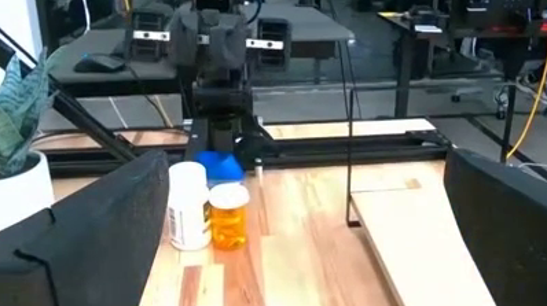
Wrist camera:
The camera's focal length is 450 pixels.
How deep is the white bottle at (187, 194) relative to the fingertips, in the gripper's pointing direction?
Around 13.2 in forward.
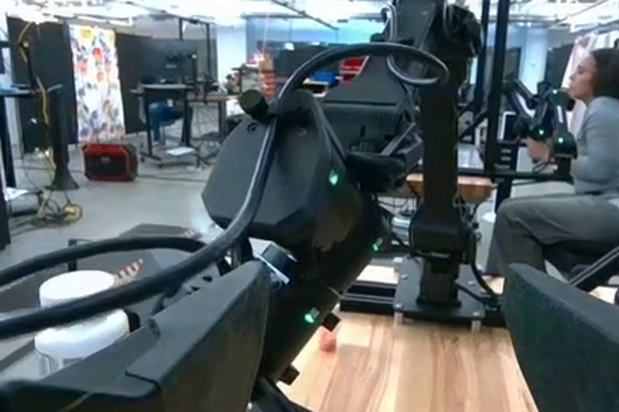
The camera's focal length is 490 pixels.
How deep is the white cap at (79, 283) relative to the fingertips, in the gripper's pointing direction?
Around 9.0 in forward.
